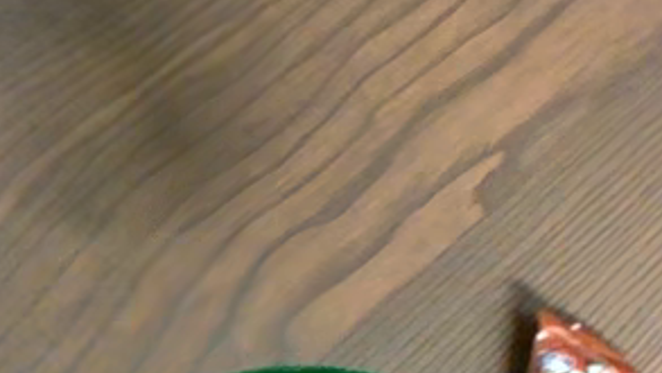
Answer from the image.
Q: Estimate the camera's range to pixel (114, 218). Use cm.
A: 26.9 centimeters
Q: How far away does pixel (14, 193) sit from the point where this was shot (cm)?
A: 26.2 centimeters
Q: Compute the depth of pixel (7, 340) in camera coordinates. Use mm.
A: 255 millimeters
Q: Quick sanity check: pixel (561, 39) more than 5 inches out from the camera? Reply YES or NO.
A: YES
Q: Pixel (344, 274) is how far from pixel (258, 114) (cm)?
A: 7.1 centimeters
